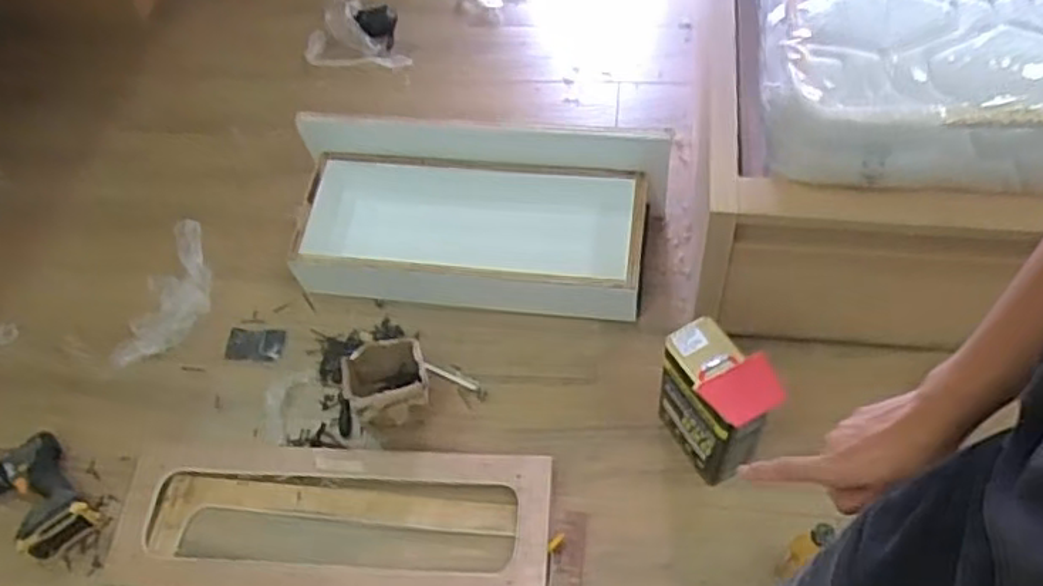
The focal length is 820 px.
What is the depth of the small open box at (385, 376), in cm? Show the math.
Opposite edges: (341, 381), (428, 381)
Real size: about 15.5 cm
Size in the image = 428 - 341 = 87 px
Depth = focal length * real size / size in the image = 820 * 15.5 / 87 = 146.1 cm
